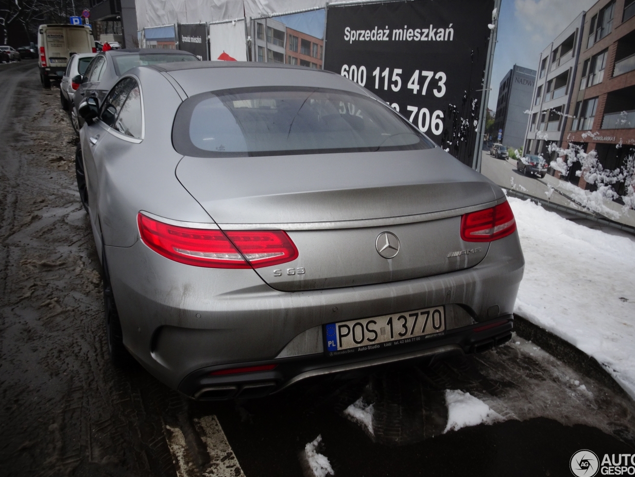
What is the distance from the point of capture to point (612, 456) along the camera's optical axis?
6.81 feet

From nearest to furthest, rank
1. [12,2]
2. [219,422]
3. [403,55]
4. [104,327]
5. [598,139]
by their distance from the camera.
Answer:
[219,422], [104,327], [598,139], [403,55], [12,2]

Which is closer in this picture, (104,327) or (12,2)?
(104,327)

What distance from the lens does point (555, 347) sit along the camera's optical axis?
2.83 metres

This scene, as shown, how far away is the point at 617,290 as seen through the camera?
349 cm

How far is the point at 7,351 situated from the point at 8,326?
314 millimetres

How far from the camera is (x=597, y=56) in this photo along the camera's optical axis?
433 cm

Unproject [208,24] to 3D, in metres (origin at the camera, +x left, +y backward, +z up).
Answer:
(2.89, -12.94, 5.66)

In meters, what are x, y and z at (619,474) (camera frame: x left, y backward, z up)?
(-1.23, -2.00, -0.96)

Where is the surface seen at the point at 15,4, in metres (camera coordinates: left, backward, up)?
(34.38, -55.48, 26.54)

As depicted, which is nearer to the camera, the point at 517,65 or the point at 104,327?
the point at 104,327

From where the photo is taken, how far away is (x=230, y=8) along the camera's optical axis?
40.4ft

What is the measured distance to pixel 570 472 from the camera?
1.98 meters

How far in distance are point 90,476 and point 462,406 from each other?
1619mm

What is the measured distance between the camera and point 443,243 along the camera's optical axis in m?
1.94

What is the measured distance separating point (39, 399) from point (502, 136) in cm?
478

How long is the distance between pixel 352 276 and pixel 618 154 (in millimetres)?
3637

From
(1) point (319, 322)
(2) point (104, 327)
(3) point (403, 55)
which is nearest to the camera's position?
(1) point (319, 322)

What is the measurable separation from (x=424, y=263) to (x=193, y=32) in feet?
46.0

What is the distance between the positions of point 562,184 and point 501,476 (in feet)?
12.1

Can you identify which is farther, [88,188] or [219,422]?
[88,188]

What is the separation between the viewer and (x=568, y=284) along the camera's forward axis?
3.54 metres

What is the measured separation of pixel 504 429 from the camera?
2.20 m
